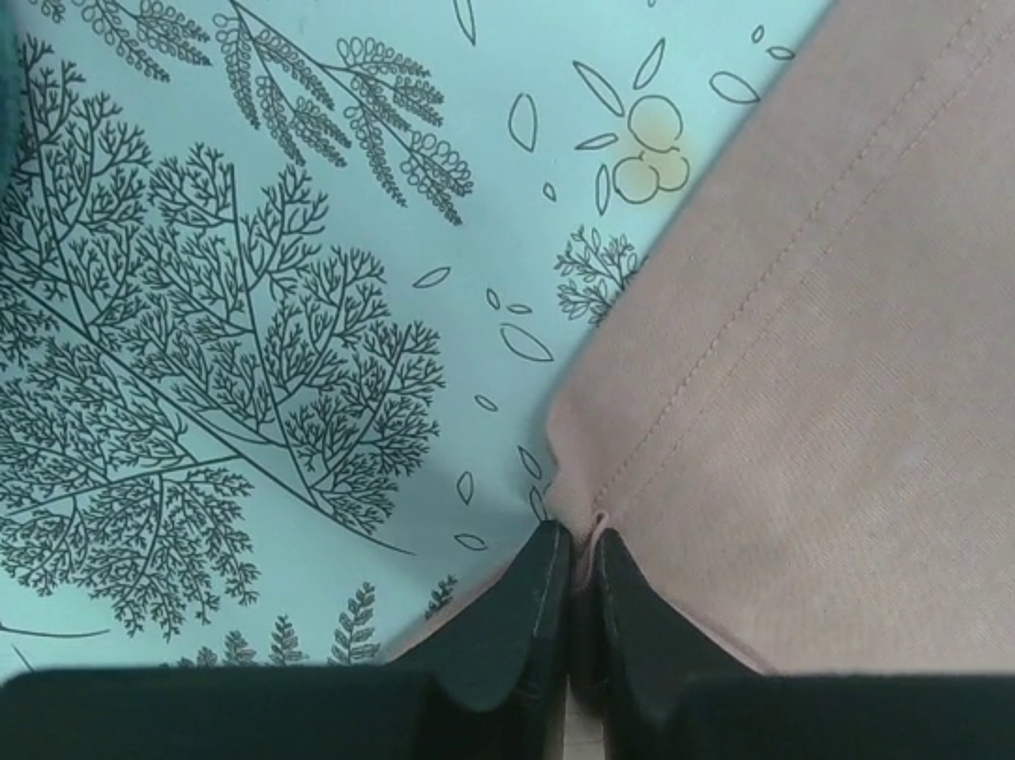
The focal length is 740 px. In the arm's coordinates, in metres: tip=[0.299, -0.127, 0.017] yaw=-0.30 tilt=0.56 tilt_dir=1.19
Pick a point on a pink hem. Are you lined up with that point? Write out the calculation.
Pink hem: pixel (605, 502)
Going straight down, the gripper lands at: (577, 540)
Offset right in the picture ~ 0.006 m
Offset up in the picture ~ 0.008 m
Picture right, in the arm's axes = (cos(yaw), sin(yaw)) = (cos(-0.30), sin(-0.30)) = (0.955, -0.296)
Picture up, in the arm's axes = (-sin(yaw), cos(yaw)) = (0.296, 0.955)
Move = offset right * picture right + offset up * picture up = 0.006 * (0.955, -0.296) + 0.008 * (0.296, 0.955) = (0.008, 0.006) m
Target = tip + move = (0.299, -0.127) + (0.008, 0.006) = (0.307, -0.121) m
Length of the move = sqrt(0.008**2 + 0.006**2) = 0.010 m
Lined up (within 0.02 m)? 0.010 < 0.02, so yes
